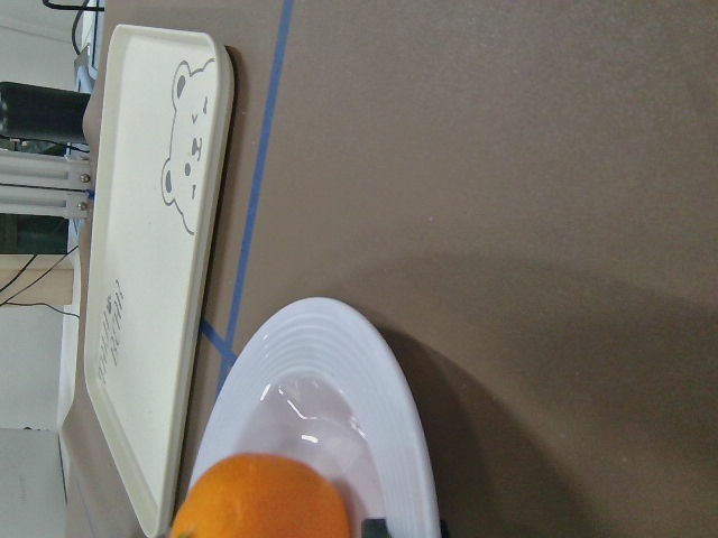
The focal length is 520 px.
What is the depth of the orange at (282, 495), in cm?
19.2
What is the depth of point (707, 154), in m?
0.118
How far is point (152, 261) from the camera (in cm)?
41.9
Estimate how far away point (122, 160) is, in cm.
48.0
